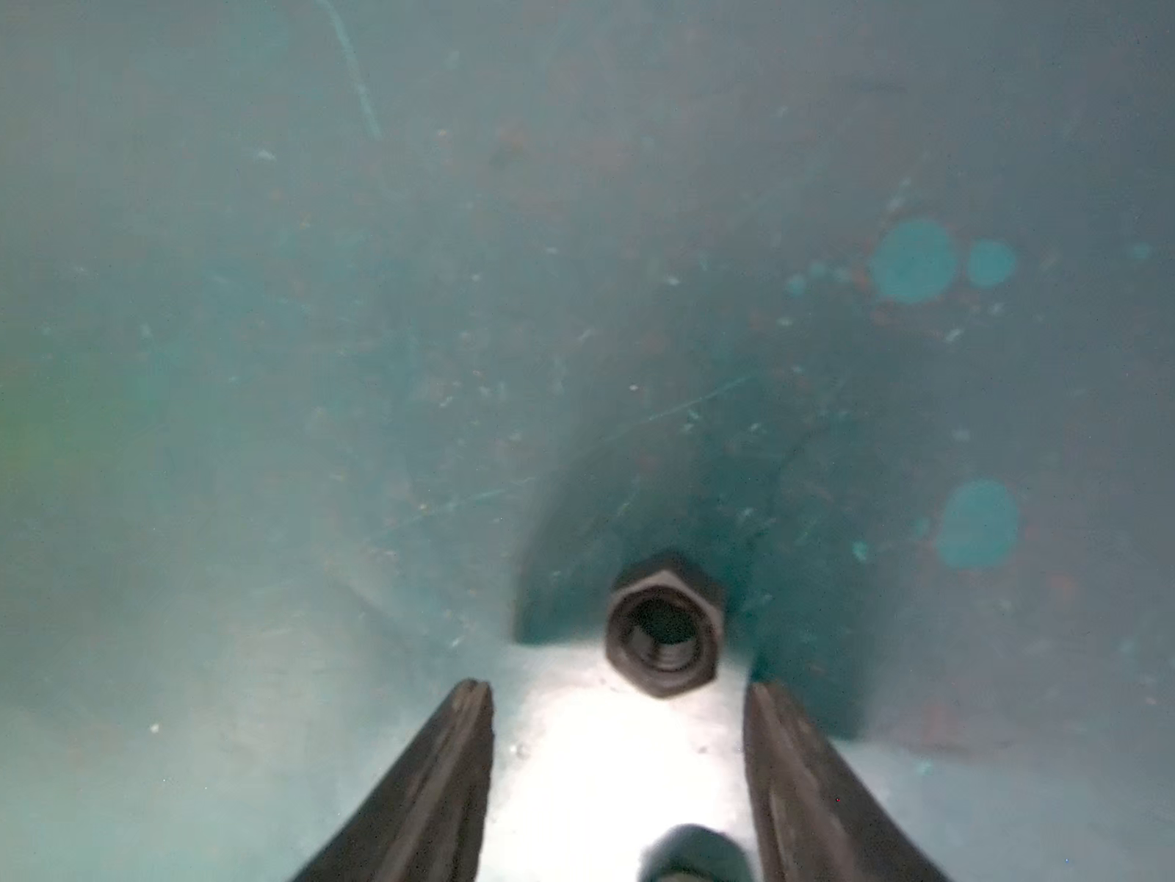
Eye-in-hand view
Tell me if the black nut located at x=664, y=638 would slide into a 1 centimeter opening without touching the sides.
No.
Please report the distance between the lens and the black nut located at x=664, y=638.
~9.9 centimeters.
